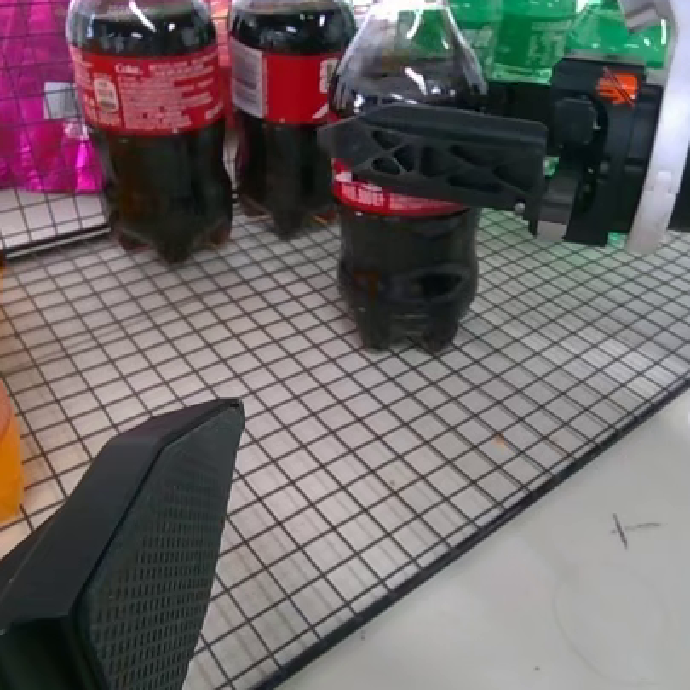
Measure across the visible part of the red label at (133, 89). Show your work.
Real span ≈ 5.8 cm
Endpoints: (79, 90), (222, 89)
Apparent span = √((222 − 79)² + (90 − 89)²) = 143 px
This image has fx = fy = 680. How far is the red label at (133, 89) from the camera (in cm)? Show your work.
Distance = focal length × real span ÷ apparent span = 680 × 5.8 ÷ 143 = 27.6 cm
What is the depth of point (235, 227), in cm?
36.4
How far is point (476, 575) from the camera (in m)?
0.21
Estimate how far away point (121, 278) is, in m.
0.32
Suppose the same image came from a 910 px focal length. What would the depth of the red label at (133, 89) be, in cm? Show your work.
Distance = focal length × real span ÷ apparent span = 910 × 5.8 ÷ 143 = 36.9 cm
